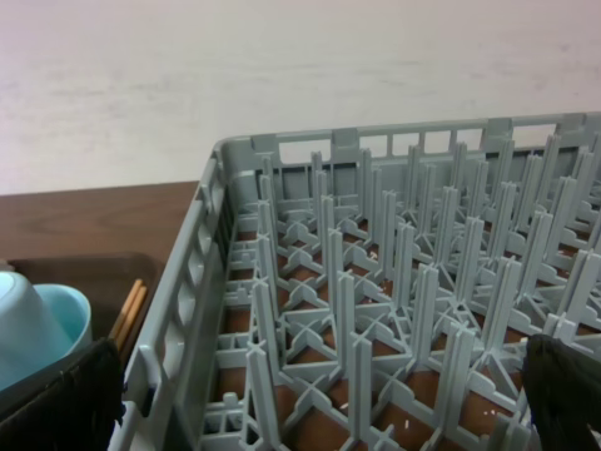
Q: Facing the same way as the lens, would the brown tray at pixel (102,274) be off to your left or right?
A: left
Q: Which way should the camera pan to bring the brown tray at pixel (102,274) to the centre of the view, left or right?
A: left
